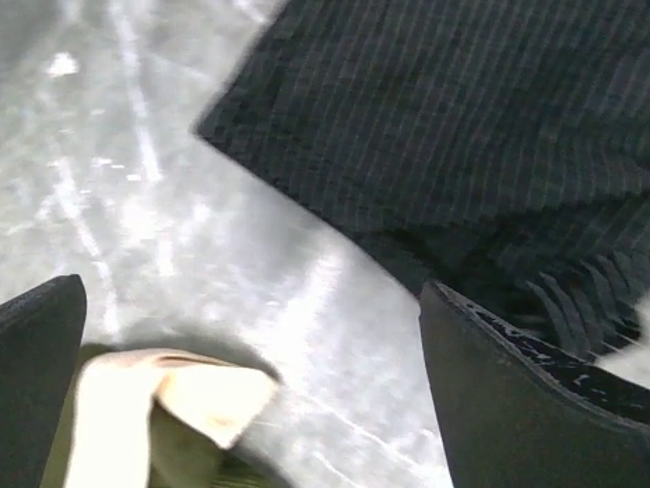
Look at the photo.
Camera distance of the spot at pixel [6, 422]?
The spot at pixel [6, 422] sits about 0.104m away.
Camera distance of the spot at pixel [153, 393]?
The spot at pixel [153, 393] sits about 0.258m away.
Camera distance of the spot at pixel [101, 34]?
The spot at pixel [101, 34] sits about 0.263m away.
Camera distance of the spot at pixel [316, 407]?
The spot at pixel [316, 407] sits about 0.270m away.
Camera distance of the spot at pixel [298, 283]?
The spot at pixel [298, 283] sits about 0.264m away.
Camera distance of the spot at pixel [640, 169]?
The spot at pixel [640, 169] sits about 0.217m away.
